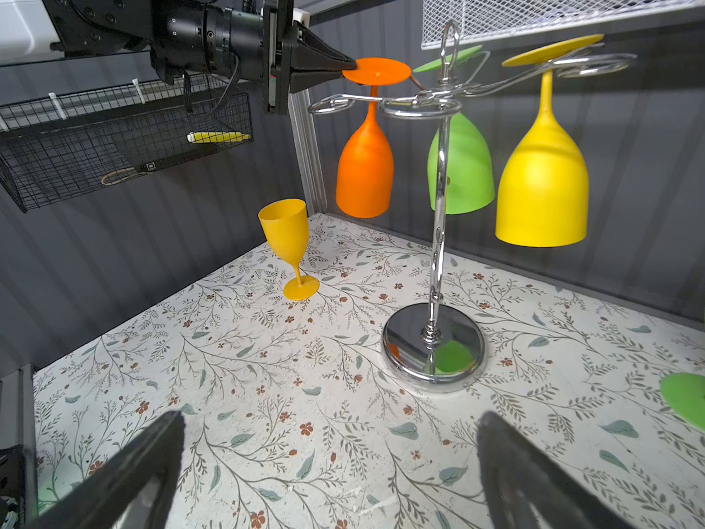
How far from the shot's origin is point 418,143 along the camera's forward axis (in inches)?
24.65

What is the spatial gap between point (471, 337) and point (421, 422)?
13.4 cm

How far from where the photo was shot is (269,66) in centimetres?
29.0

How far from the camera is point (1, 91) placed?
397 millimetres

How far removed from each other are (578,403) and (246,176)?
2.438 ft

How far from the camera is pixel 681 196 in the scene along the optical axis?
0.418 meters

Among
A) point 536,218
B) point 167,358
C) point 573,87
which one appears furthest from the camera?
point 167,358

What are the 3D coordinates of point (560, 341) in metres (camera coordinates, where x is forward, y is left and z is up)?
(0.440, -0.288, -0.100)

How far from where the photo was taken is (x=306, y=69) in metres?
0.304

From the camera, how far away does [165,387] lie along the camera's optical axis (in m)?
0.443

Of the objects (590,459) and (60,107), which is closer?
(590,459)

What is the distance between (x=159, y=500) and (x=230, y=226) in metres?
0.732

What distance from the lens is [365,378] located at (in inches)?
16.70

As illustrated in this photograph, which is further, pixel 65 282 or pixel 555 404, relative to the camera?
pixel 65 282

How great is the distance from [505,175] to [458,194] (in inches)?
2.52

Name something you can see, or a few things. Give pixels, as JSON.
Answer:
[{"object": "tall chrome wire rack", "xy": [437, 206]}, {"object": "inverted orange plastic wine glass", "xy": [365, 174]}]

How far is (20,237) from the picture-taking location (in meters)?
0.464

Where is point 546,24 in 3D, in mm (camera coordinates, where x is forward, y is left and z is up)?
(322, -202, 235)
